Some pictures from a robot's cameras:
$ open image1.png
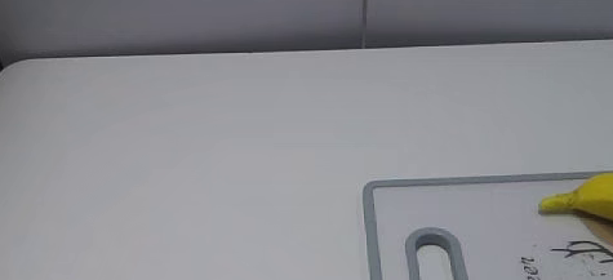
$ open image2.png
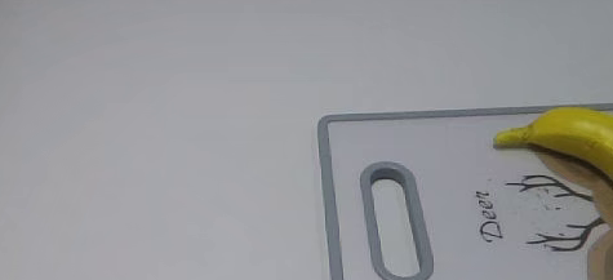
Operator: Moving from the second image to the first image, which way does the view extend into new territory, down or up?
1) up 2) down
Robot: 1
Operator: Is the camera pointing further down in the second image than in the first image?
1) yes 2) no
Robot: 1
